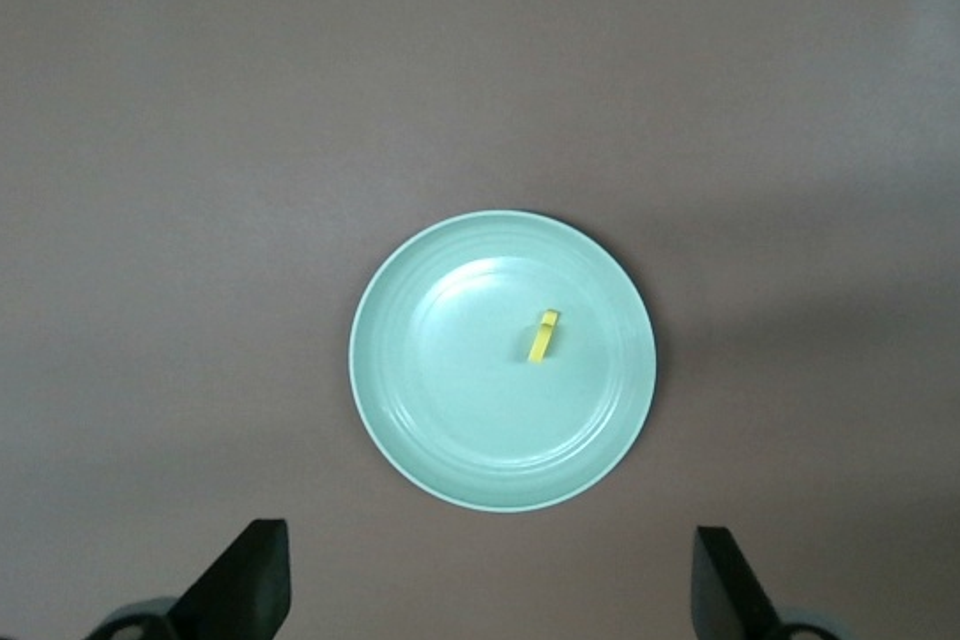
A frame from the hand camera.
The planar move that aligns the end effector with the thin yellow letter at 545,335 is 16 mm to the right and 15 mm up.
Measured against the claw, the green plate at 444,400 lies left.
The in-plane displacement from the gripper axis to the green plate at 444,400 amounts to 53 mm to the left and 32 mm down.
